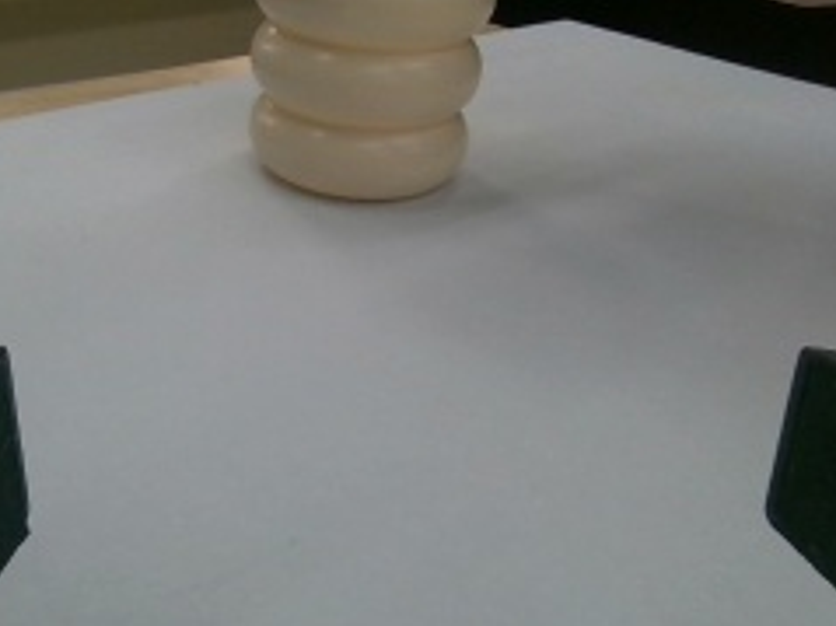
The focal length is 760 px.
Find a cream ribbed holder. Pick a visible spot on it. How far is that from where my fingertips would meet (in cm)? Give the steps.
Where the fingertips would meet: pixel (383, 374), depth ~ 11.2 cm
Cream ribbed holder: pixel (379, 5), depth ~ 28.7 cm
Forward = object depth - fingertip depth = 28.7 - 11.2 = 17.5 cm
Right of the fingertips ~ 1.4 cm
Down from the fingertips ~ -13.7 cm
Total distance = sqrt(forward**2 + right**2 + down**2) = sqrt(17.5**2 + 1.4**2 + (-13.7)**2) = 22.3 cm
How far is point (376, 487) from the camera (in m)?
0.20
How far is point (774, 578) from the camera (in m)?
0.18
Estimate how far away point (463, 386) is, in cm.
23.7
